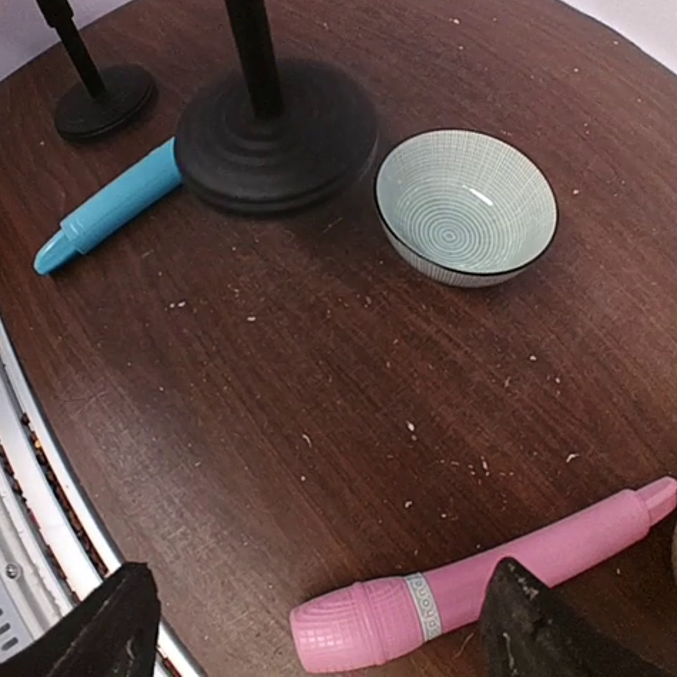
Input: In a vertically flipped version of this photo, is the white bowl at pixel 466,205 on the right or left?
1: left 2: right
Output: 2
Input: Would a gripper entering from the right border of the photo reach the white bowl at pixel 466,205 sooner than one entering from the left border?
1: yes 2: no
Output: 1
